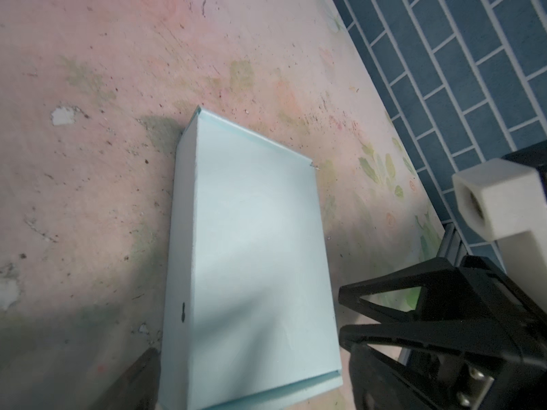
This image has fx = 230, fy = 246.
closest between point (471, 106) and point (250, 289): Point (250, 289).
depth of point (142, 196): 141 mm.
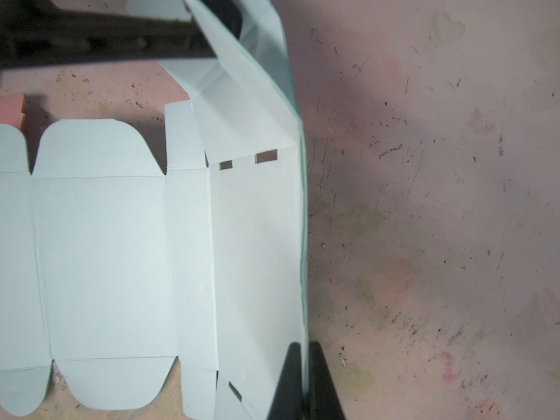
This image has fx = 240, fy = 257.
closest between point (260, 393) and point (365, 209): Point (260, 393).
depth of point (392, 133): 235 mm.
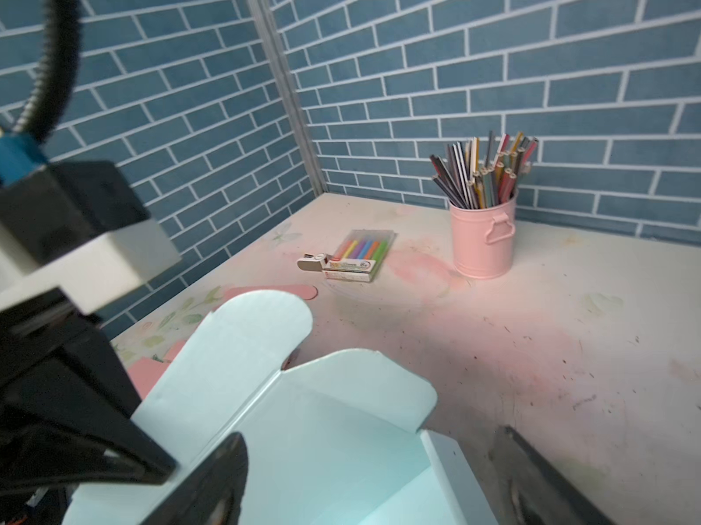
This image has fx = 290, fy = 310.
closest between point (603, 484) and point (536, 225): Point (603, 484).
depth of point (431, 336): 404 mm.
